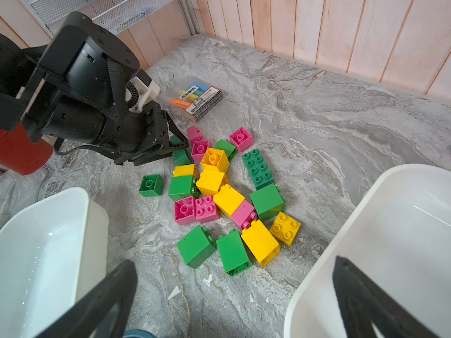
**Is it a move to the right to line the TCP up with the pink brick at pixel (207, 210)? Answer in JSON.**
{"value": false}

**Is it a move to the right to line the TCP up with the white container at pixel (44, 262)? Answer in JSON.**
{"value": false}

**Is it a move to the right to line the TCP up with the bright green square brick at pixel (197, 246)? Answer in JSON.**
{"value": false}

**How far should the end effector advance along its axis to be level with the pink brick at pixel (207, 210)? [centimetres] Answer in JSON.**
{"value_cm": 17.4}

**Does the TCP fall short of the white container at pixel (44, 262) after 29 cm along its heading? Answer in JSON.**
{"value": false}

